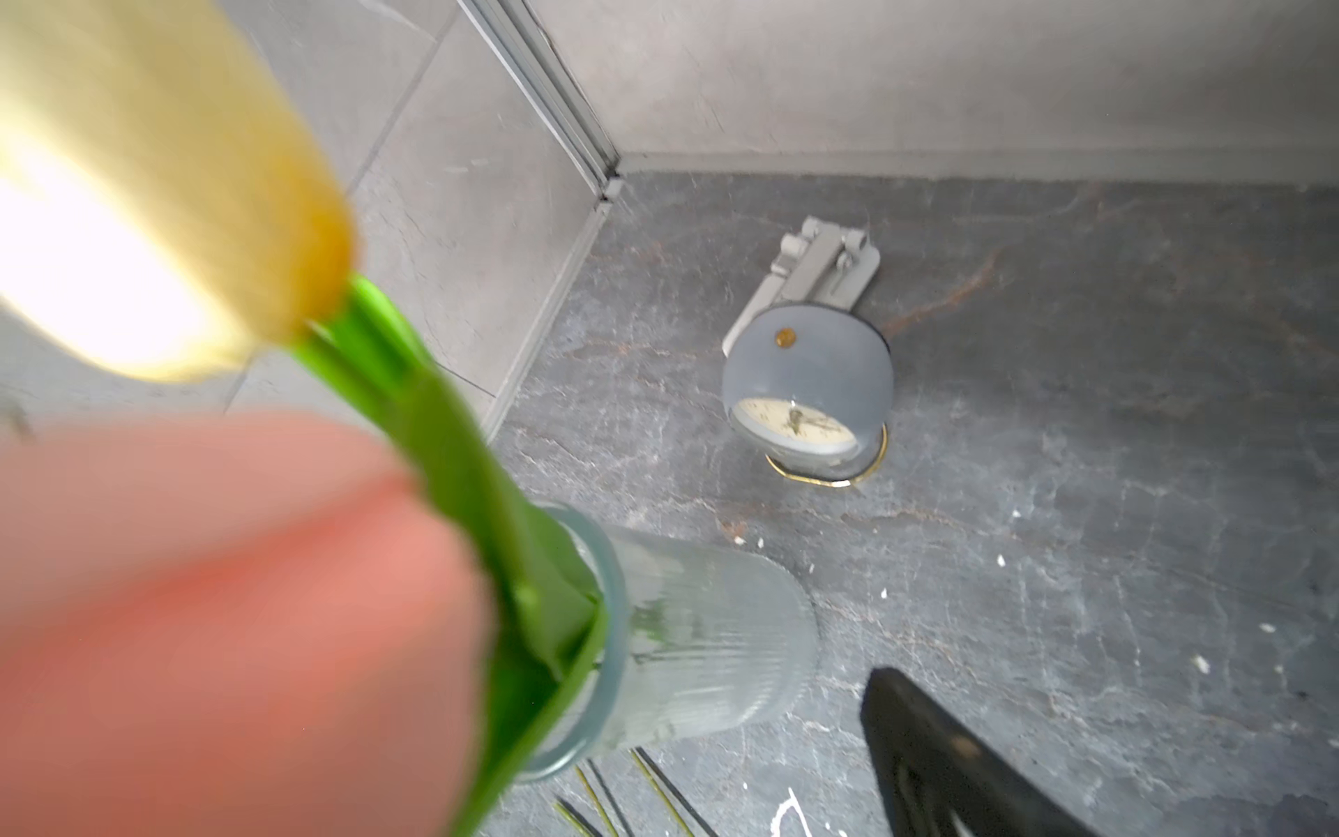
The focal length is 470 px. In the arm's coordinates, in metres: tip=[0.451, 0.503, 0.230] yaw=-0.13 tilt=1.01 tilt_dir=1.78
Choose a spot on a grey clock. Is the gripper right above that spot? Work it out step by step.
Grey clock: at (807, 384)
Going straight down, the gripper lands at: (824, 678)
Gap right in the picture ≈ 0.028 m (measured parallel to the ground, though from here the point appears left of the landing spot)
Gap up in the picture ≈ 0.114 m
Picture right, in the arm's axes = (cos(yaw), sin(yaw)) = (cos(-0.13), sin(-0.13)) = (0.992, -0.130)
Picture up, in the arm's axes = (-sin(yaw), cos(yaw)) = (0.130, 0.992)
Move = gap right × picture right + gap up × picture up = 0.028 × (0.992, -0.130) + 0.114 × (0.130, 0.992) = (0.043, 0.109) m
Target = tip + move = (0.451, 0.503) + (0.043, 0.109) = (0.494, 0.612) m
Length of the move = √(0.043² + 0.109²) = 0.117 m
Lined up (within 0.02 m)? 0.117 ≥ 0.02, so no
